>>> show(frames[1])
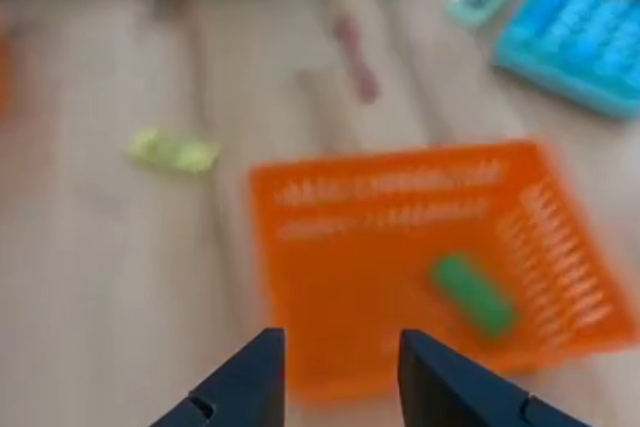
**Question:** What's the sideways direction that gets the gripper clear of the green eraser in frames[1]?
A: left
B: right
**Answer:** A

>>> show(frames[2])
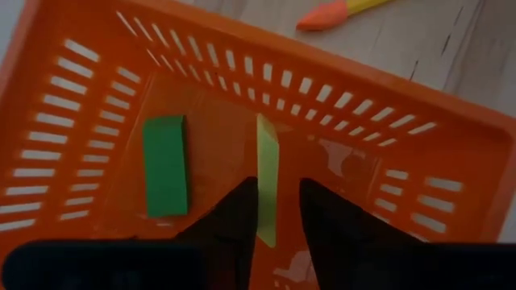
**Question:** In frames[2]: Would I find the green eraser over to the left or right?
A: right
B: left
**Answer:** B

